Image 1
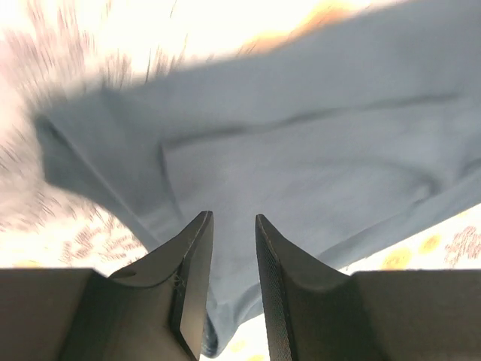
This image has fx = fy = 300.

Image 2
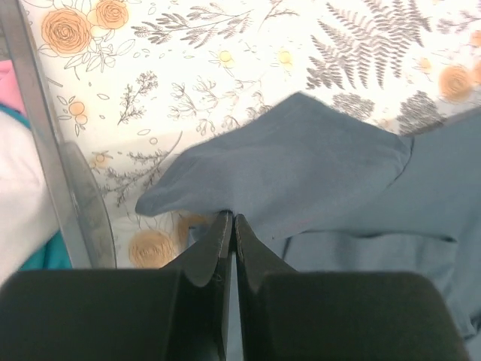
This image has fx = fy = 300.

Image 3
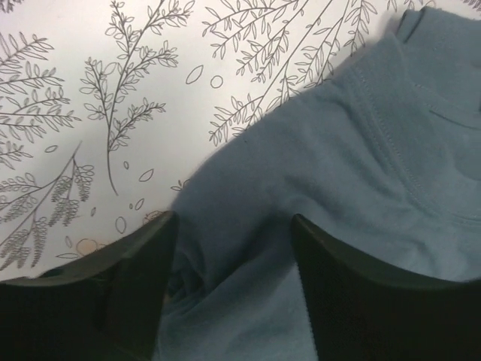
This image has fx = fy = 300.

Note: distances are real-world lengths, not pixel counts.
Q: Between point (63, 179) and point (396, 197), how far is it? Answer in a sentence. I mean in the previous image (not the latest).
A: The distance from point (396, 197) to point (63, 179) is 29.7 centimetres.
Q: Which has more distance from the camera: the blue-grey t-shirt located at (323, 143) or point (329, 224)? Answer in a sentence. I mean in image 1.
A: From the camera's viewpoint, the farther of point (329, 224) and the blue-grey t-shirt located at (323, 143) is point (329, 224).
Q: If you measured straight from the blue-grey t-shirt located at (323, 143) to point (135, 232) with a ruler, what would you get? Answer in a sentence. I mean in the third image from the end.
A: As the crow flies, the blue-grey t-shirt located at (323, 143) to point (135, 232) is 14.0 centimetres.
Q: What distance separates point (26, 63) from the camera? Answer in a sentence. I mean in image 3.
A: The camera is separated from point (26, 63) by 12.2 centimetres.
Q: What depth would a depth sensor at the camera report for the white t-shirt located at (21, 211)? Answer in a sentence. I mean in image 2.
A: Relative to the camera, the white t-shirt located at (21, 211) sits at a depth of 18.5 centimetres.
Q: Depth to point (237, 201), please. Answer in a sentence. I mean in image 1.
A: The camera's distance to point (237, 201) comes out to 20.6 centimetres.
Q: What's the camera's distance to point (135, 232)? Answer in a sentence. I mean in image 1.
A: Measured from the camera, point (135, 232) is 19.2 centimetres away.
